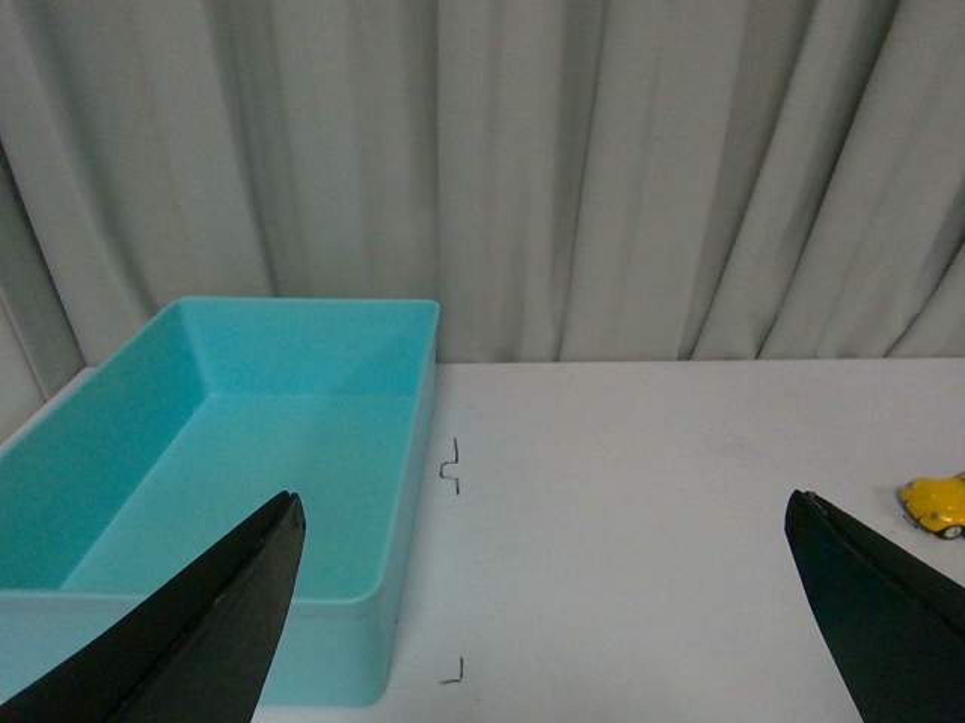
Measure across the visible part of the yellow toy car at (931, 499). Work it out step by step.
Actual size ~ 3.8 cm
Edges: (931, 479), (931, 532)
Size in the image = 532 - 479 = 53 px
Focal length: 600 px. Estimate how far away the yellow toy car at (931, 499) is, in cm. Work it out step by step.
Depth = focal length * actual size / size in the image = 600 * 3.8 / 53 = 43.0 cm
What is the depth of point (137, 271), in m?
0.510
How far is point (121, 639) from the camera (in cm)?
6.7
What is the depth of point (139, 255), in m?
0.502
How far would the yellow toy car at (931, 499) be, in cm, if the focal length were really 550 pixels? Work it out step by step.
Depth = focal length * actual size / size in the image = 550 * 3.8 / 53 = 39.4 cm
